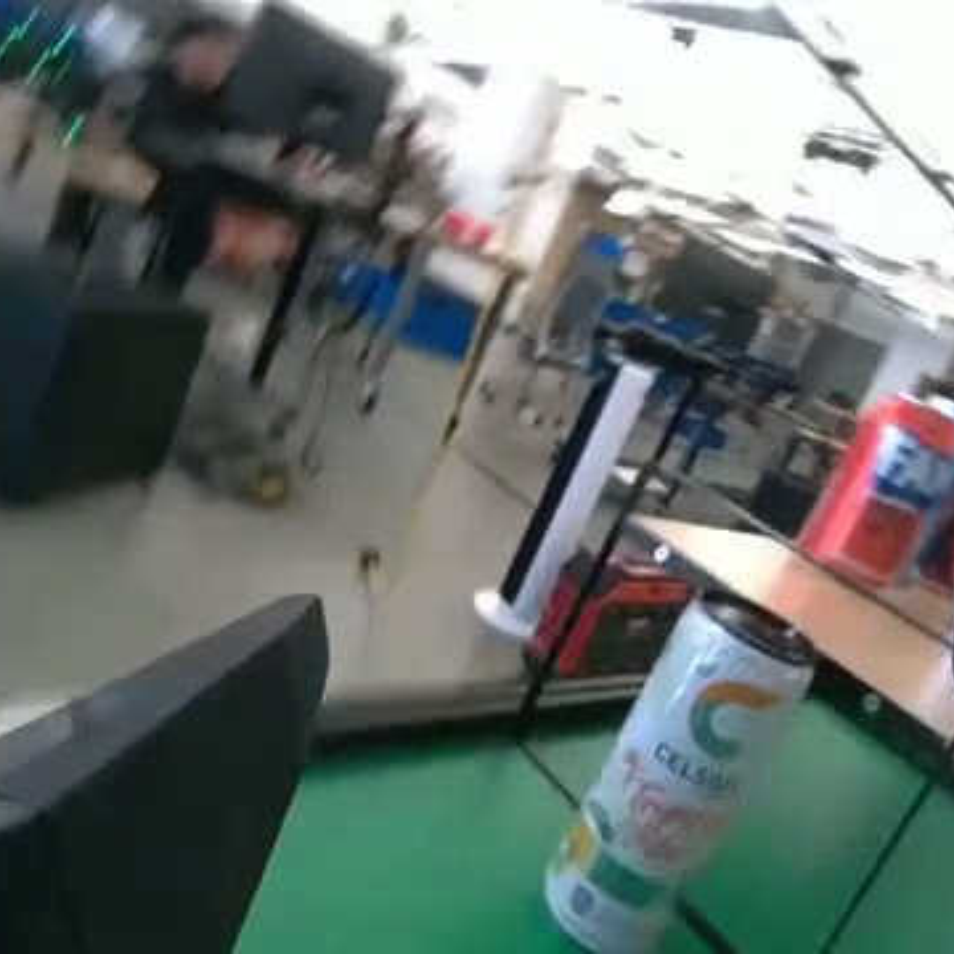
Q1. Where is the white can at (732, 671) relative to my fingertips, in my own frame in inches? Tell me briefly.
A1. It's 2.0in right, 4.8in down and 7.3in forward.

